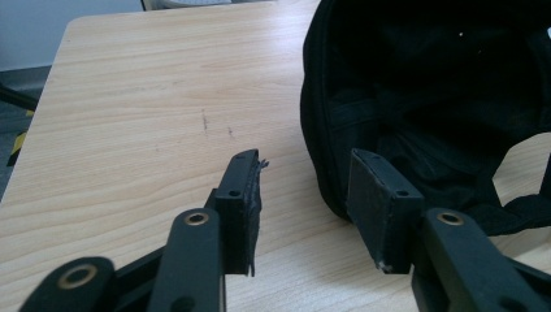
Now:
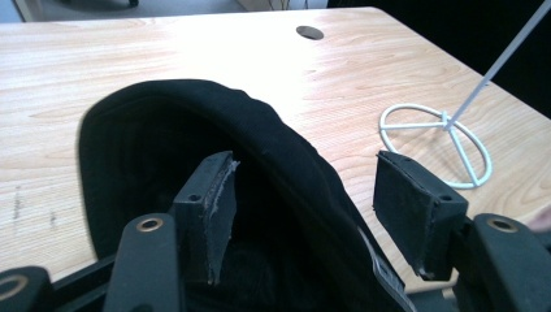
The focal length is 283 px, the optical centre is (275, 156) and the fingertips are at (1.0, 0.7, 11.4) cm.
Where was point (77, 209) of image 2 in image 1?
[246, 127]
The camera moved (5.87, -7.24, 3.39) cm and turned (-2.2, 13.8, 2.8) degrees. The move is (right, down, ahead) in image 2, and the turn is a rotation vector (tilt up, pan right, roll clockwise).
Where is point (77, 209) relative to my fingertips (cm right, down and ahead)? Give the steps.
Same point in image 1: (246, 127)
Lens distortion: small
Without the rotation = (246, 127) rotated by (2.2, -13.8, -2.8) degrees = (172, 117)
Disparity in x = 172 - 77 = 95 px
Pixels from centre = 172 - 275 = -103 px
Depth = (focal length * move right - pixels from centre * move ahead) / disparity = (283 * 5.87 - (-103) * 3.39) / 95 = (1661.21 - (-349.17)) / 95 = 2010.38 / 95 = 21.2 cm
Right of the camera ≈ -15.0 cm
Down from the camera ≈ 4.1 cm
Offset = (right, down, depth) - fingertips = (-15.0, 4.1, 21.2) - (1.0, 0.7, 11.4) = (-16.0, 3.4, 9.8) cm
Would the fingertips close on that exact spot? no
